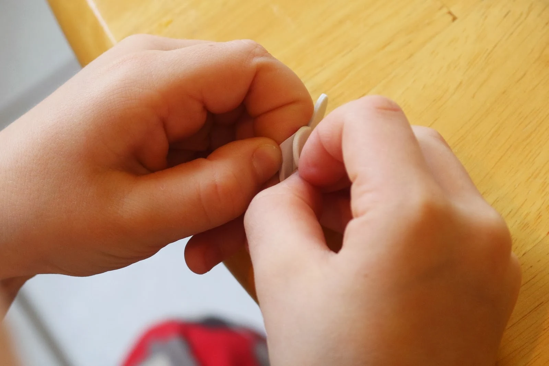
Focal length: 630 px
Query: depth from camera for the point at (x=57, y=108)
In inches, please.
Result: 6.4 inches.
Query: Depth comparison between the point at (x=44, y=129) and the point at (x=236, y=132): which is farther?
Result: The point at (x=236, y=132).
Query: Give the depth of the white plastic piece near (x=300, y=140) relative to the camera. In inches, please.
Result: 6.8 inches.
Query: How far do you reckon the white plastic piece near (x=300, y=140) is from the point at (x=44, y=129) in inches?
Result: 2.6 inches.
